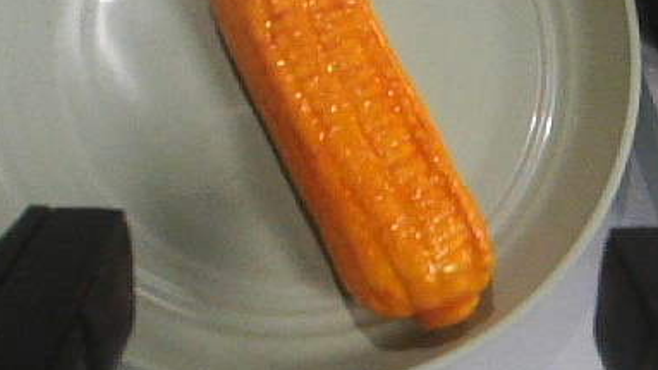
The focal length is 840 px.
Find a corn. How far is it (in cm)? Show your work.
Pixel: (358, 141)
Opposite edges: (267, 128), (399, 62)
Size in the image = √((399 − 267)² + (128 − 62)²) = 148 px
Actual size ≈ 3.9 cm
Depth = focal length × actual size ÷ size in the image = 840 × 3.9 ÷ 148 = 22.1 cm
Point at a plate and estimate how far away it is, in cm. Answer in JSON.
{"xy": [74, 83], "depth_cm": 23.9}
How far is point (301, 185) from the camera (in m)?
0.218
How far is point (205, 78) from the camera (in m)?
0.247
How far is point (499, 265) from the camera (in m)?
0.237
